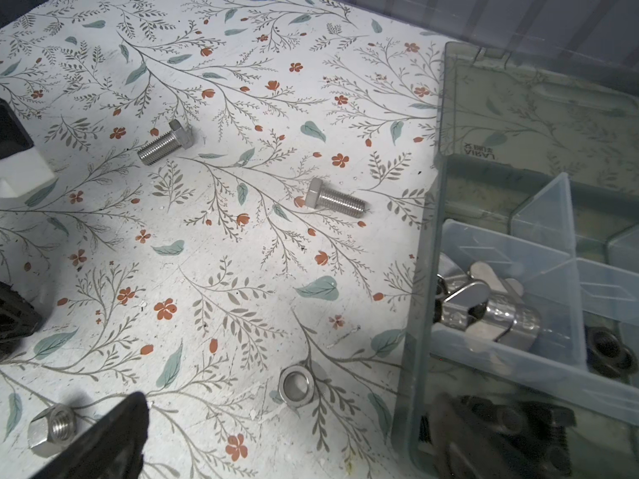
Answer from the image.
the silver screw located at (x=325, y=197) less than 13 cm from the end effector fingertips no
What's the lateral misalignment of the silver nut located at (x=53, y=427) relative to the jaws, in centimetres? Positive means right. -14
To line the tool tip up with the silver nut located at (x=53, y=427), do you move up or down in the image? down
Project the fingertip-to-silver nut located at (x=53, y=427) vector onto the approach axis: how long is it, in centimetres? 5
